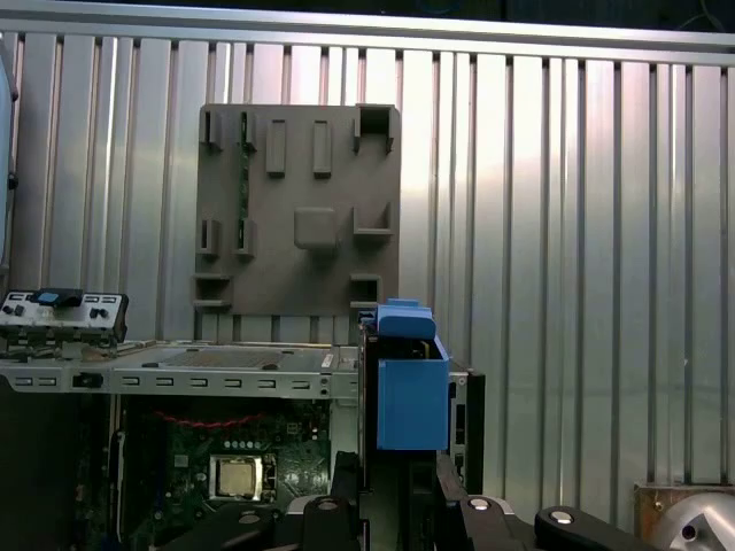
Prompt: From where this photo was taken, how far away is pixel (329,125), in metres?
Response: around 0.458 m

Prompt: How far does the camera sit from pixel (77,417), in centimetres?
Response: around 43.7 cm

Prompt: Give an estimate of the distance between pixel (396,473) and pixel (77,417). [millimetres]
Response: around 431 mm

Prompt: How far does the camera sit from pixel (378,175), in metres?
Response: around 0.468 m

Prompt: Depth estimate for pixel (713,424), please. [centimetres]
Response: around 47.8 cm

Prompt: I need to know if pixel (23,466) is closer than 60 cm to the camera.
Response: yes

